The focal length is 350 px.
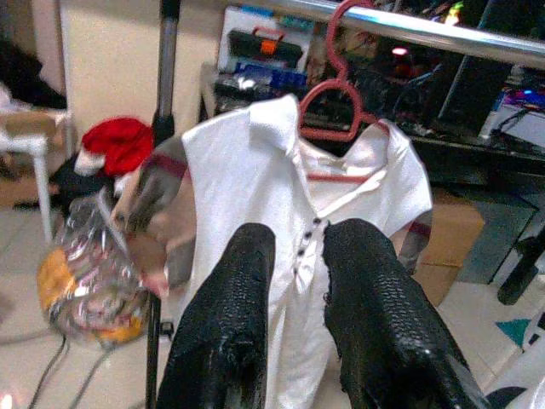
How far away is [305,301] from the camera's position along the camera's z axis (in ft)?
1.675

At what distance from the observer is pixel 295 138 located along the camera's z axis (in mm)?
374

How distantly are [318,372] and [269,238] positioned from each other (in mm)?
603

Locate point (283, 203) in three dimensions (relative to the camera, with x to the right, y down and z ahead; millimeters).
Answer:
(14, 3, 421)

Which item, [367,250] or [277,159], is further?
[277,159]

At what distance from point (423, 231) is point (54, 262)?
1.079 metres

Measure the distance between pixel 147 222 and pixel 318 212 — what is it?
210 millimetres

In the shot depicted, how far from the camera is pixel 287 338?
549 mm

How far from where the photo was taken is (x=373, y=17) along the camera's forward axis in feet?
1.162

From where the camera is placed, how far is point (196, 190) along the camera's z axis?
1.242ft

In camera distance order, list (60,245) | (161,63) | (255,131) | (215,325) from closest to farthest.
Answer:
(215,325) < (255,131) < (161,63) < (60,245)

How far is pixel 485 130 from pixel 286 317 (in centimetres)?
104.6

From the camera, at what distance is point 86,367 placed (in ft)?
3.107

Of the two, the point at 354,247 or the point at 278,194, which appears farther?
the point at 278,194

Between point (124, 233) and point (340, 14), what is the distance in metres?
0.332

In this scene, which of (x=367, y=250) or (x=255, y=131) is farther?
(x=255, y=131)

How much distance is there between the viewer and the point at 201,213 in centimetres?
39.1

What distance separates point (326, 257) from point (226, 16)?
55.88 inches

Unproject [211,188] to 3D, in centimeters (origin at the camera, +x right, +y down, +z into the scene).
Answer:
(-6.7, -1.4, 38.4)

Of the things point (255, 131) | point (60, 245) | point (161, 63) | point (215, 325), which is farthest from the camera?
point (60, 245)

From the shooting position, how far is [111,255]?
1.085 meters

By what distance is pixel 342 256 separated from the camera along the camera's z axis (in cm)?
8.0

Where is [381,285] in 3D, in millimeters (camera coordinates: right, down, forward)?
(21, 16, 67)
